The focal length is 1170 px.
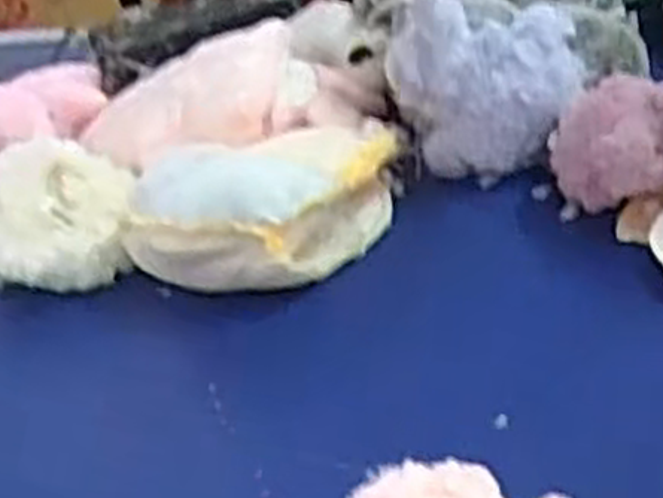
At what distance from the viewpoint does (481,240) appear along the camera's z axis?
742mm

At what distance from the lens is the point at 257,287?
28.79 inches

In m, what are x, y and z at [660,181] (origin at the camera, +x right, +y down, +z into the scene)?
(0.198, -0.042, 0.692)

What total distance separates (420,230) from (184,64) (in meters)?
0.22

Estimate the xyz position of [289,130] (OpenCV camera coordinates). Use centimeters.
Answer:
(-2.5, -8.1, 84.0)

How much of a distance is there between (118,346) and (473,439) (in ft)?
0.77

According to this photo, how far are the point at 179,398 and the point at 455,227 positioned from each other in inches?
8.13

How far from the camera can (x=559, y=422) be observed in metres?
0.58

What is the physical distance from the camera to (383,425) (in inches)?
24.16

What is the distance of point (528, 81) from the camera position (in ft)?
2.49

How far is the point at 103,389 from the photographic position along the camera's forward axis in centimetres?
68.9

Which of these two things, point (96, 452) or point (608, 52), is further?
point (608, 52)

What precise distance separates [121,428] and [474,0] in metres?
0.39

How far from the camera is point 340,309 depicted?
2.351ft

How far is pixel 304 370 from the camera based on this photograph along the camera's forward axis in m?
0.67

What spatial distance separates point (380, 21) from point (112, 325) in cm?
29.6

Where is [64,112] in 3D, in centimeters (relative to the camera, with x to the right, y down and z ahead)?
(-18.9, -9.9, 93.7)

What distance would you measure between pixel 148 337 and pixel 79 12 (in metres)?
1.75

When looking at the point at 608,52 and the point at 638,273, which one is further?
the point at 608,52

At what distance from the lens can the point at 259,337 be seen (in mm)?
706
